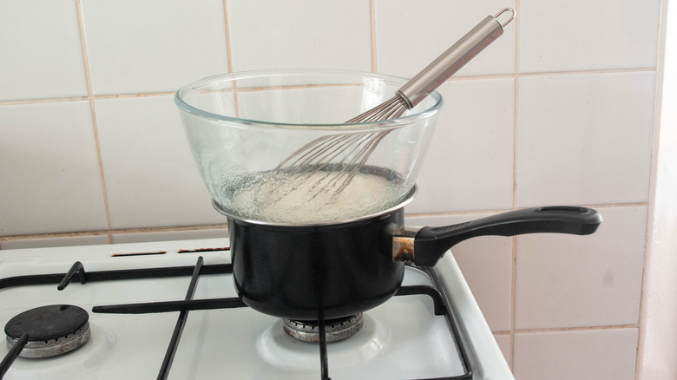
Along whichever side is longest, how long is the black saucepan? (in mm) 313
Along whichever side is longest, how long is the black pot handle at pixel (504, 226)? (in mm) 152
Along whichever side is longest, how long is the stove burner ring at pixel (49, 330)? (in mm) 74
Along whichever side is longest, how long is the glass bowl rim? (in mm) 221
